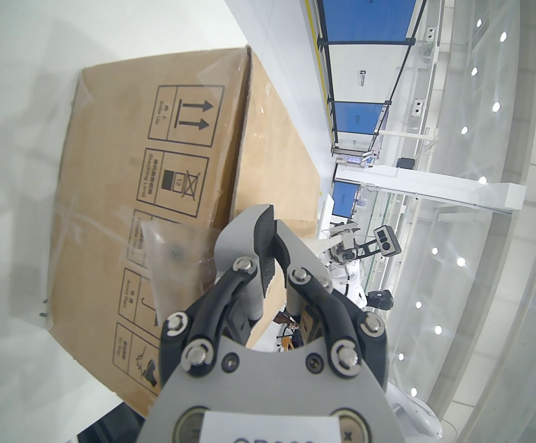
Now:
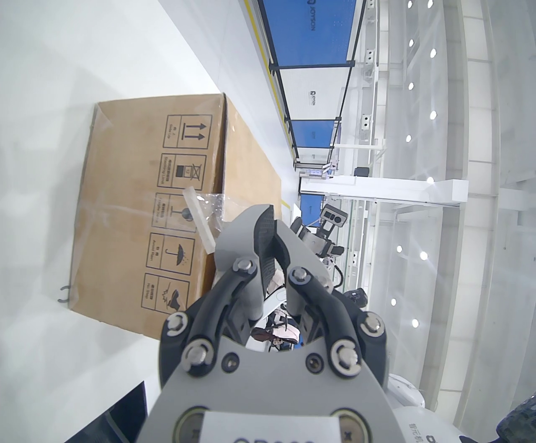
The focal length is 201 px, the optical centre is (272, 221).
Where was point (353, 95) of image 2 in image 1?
[407, 76]
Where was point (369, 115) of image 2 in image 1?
[423, 101]
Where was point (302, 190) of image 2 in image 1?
[337, 177]
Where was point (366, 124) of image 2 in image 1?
[417, 110]
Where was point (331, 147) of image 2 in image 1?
[376, 133]
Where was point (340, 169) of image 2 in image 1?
[381, 158]
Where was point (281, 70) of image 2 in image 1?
[330, 46]
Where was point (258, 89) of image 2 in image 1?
[303, 66]
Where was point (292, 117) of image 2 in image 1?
[336, 98]
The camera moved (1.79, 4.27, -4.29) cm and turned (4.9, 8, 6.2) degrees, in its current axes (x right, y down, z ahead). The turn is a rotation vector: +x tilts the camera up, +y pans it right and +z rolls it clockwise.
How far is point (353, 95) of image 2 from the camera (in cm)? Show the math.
Match in image 1: (407, 76)
Lens distortion: too large to triangulate
Depth by eye ≈ 543.7 cm
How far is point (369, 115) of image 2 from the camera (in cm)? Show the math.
Match in image 1: (423, 101)
Lens distortion: too large to triangulate
Depth by eye ≈ 572.4 cm
